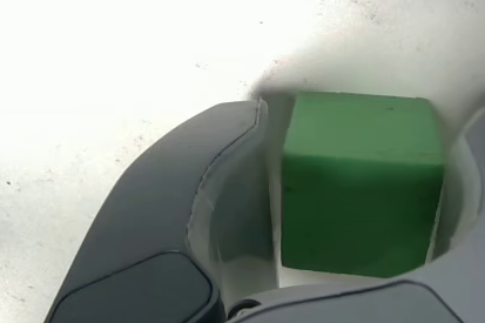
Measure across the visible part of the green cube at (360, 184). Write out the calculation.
Physical span ≈ 5.4 cm
Edges: (354, 275), (366, 95)
Apparent span = √((366 - 354)² + (275 - 95)²) = 180 px
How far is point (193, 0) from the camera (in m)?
0.14
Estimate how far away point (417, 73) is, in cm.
13.9
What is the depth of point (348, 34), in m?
0.14
